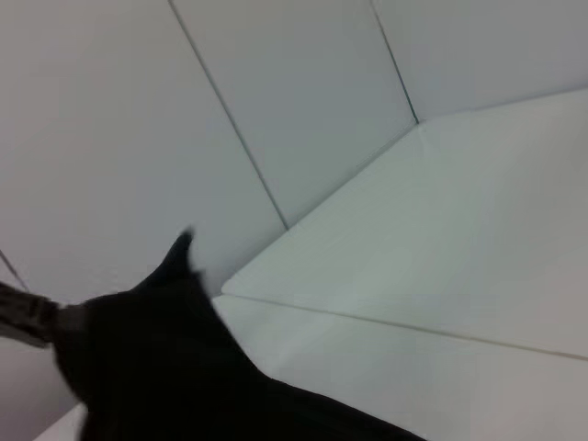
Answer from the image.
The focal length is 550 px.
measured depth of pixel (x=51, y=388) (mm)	764
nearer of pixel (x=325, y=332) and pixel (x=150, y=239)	pixel (x=325, y=332)
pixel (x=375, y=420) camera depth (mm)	451
